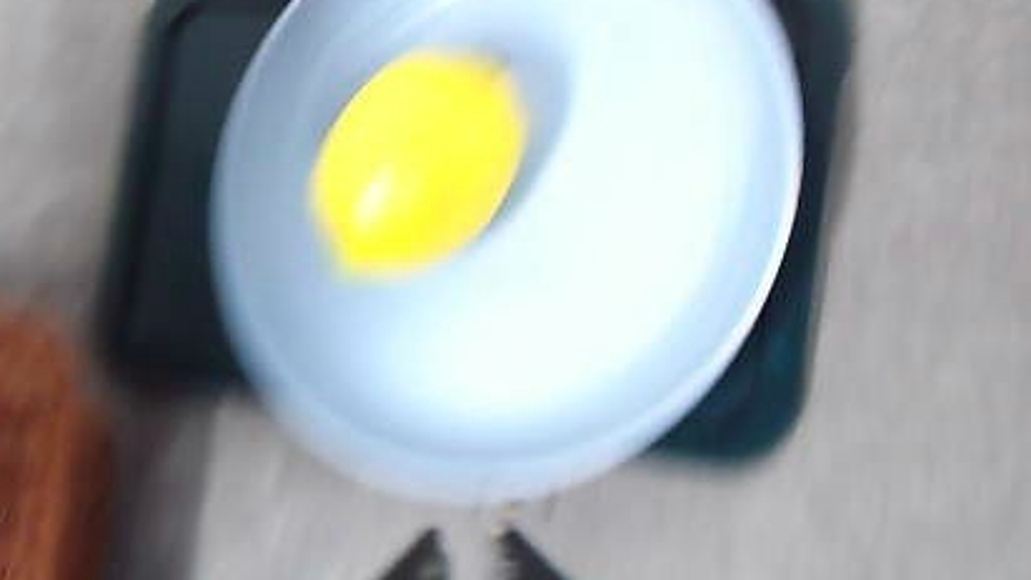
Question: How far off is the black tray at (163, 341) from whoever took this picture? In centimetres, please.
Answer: 42.6 cm.

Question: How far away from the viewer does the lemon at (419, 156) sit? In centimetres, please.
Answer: 33.0 cm.

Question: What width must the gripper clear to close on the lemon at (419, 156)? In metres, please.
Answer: 0.076 m.

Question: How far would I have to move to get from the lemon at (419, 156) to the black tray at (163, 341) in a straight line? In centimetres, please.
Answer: 14.9 cm.

